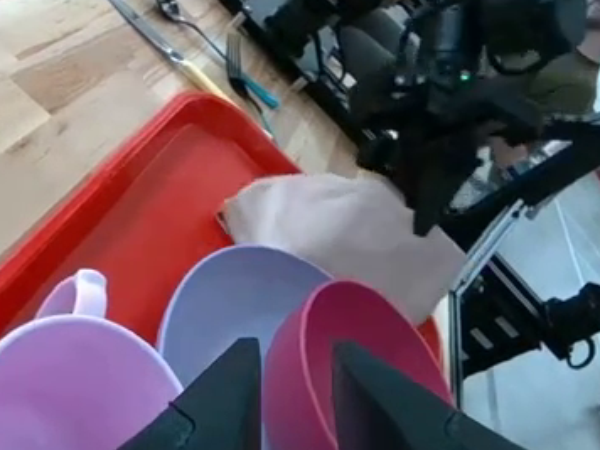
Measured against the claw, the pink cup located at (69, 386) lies left.
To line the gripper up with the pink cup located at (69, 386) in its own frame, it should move 9.1 centimetres to the left and 7.2 centimetres down.
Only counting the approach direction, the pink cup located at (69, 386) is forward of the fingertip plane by 10.9 centimetres.
